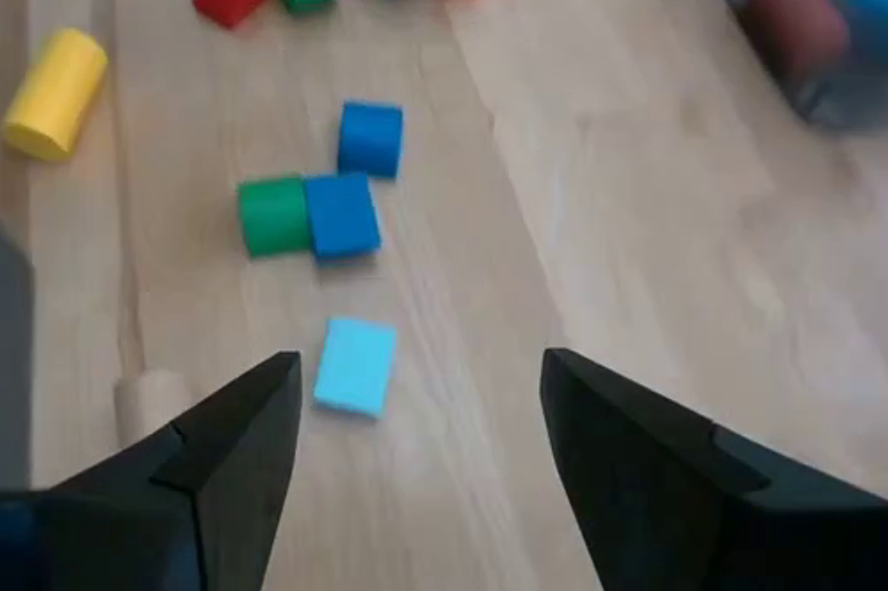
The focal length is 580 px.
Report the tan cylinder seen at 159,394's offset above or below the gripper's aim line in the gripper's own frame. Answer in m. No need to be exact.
Down by 0.06 m
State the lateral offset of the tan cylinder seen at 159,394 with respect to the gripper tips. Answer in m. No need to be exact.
Left by 0.09 m
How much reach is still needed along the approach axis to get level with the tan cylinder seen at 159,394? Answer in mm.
92 mm
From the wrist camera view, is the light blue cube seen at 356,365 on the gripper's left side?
Yes
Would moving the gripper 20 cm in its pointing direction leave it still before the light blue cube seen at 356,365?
No
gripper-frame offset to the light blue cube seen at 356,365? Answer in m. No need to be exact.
Left by 0.02 m, down by 0.06 m and forward by 0.11 m
